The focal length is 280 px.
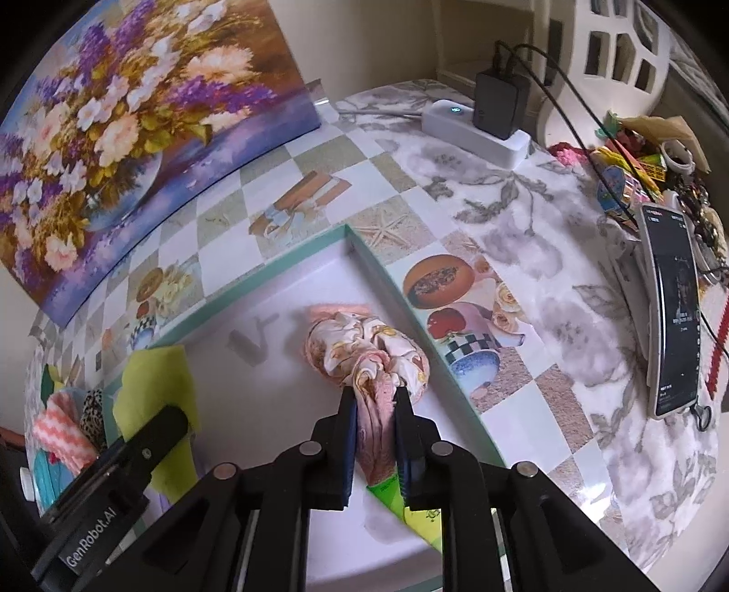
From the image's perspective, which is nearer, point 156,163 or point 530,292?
point 530,292

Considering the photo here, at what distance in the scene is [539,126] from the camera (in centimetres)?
21.8

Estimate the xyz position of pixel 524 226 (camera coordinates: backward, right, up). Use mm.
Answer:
(-198, 129, 79)

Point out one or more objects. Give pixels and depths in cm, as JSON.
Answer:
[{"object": "floral scrunchie", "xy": [365, 351], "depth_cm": 13.0}]

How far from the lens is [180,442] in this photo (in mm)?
113

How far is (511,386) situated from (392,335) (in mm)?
87

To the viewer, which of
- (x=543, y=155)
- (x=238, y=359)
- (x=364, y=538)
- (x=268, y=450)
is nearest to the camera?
(x=364, y=538)

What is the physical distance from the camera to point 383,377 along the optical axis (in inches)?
4.56

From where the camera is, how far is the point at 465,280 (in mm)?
189

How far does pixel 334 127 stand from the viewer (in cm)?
28.5

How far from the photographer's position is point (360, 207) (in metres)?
0.23

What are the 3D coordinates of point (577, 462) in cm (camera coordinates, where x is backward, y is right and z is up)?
(-13.0, 13.8, -9.4)

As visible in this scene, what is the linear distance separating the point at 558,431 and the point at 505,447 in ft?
0.13

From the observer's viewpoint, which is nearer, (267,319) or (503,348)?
(503,348)

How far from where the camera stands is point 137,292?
25.1cm

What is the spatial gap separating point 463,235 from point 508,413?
135 millimetres

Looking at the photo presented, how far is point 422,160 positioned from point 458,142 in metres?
0.05

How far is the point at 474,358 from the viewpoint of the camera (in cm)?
17.0
